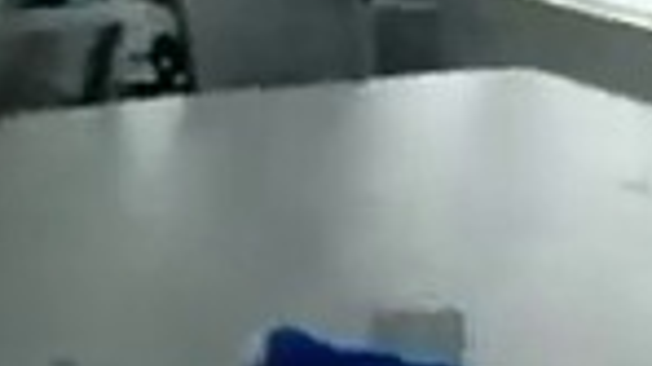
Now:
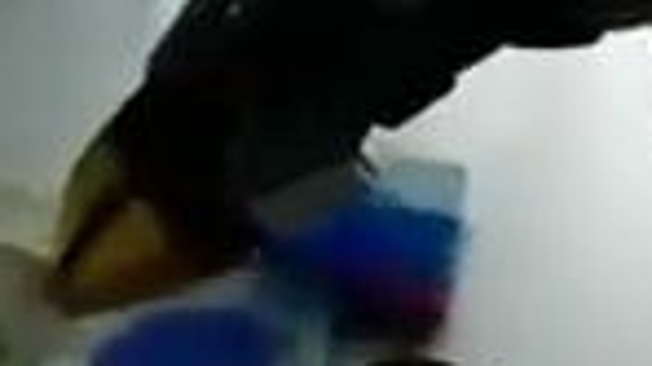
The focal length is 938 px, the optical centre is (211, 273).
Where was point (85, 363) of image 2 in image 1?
out of view
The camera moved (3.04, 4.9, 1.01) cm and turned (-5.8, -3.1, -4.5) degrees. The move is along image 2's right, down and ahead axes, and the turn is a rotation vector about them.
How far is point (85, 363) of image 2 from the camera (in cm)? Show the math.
Same point in image 1: out of view, so can't triangulate
Depth ≈ 44.2 cm
